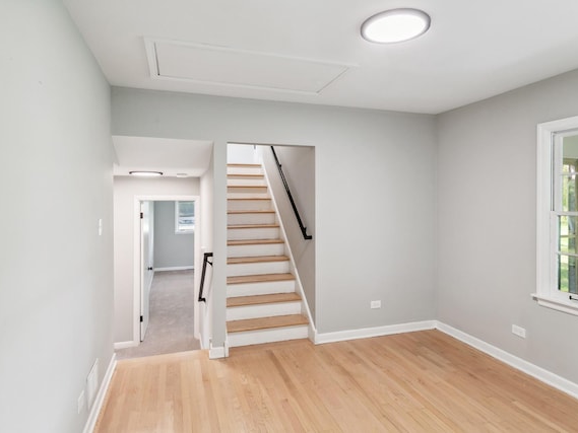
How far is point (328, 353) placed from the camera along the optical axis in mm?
3379

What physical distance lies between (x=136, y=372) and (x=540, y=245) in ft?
11.7

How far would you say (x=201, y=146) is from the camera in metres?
3.41

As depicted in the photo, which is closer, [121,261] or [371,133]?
[371,133]

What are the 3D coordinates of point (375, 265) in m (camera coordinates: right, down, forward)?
(0.96, 0.54, 3.83)

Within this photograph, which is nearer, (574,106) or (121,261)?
(574,106)

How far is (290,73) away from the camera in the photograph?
2684mm

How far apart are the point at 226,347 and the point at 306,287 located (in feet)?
3.54

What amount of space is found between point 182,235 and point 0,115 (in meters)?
9.77

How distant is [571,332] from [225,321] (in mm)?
2846

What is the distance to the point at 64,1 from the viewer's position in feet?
5.69

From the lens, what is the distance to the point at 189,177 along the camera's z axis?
5.43 m

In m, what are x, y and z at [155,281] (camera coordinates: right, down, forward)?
(-3.57, 1.74, 9.33)

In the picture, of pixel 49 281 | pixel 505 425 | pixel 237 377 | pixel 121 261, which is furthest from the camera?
pixel 121 261

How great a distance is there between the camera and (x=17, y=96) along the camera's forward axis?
4.06 feet

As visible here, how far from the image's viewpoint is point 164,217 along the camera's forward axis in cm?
1034

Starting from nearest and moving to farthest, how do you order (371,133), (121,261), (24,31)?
(24,31) → (371,133) → (121,261)

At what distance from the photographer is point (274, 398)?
2.62 meters

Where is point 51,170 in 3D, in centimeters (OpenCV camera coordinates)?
(-107, -21, 157)

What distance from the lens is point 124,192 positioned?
5.13 meters

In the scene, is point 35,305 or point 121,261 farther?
point 121,261

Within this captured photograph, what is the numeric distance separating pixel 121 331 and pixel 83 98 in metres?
4.19

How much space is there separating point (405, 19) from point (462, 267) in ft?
8.88
